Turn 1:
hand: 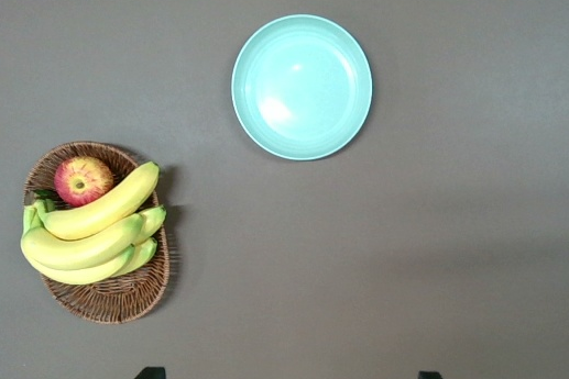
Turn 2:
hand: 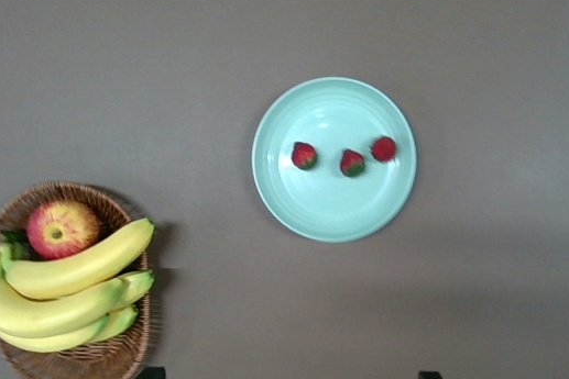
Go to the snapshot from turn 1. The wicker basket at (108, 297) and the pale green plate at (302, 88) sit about 44.6 centimetres from each other.
